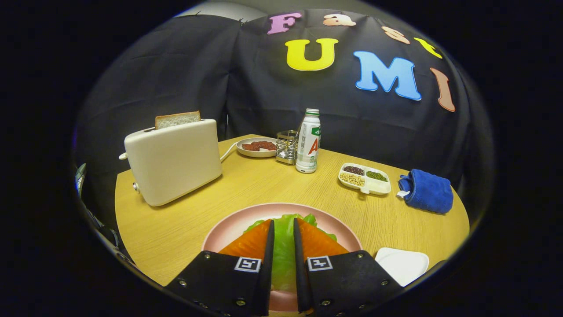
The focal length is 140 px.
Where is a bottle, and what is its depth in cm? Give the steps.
Pixel: (309, 130)
Opposite edges: (298, 139), (319, 142)
Apparent span = √((319 − 298)² + (142 − 139)²) = 21 px
Physical span ≈ 5.9 cm
Depth = focal length × physical span ÷ apparent span = 140 × 5.9 ÷ 21 = 39.3 cm
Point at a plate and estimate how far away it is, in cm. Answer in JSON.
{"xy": [227, 230], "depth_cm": 18.0}
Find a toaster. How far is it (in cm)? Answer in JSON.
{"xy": [170, 154], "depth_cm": 21.0}
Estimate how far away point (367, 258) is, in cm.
5.7
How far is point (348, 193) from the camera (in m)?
0.32
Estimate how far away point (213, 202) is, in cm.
26.6
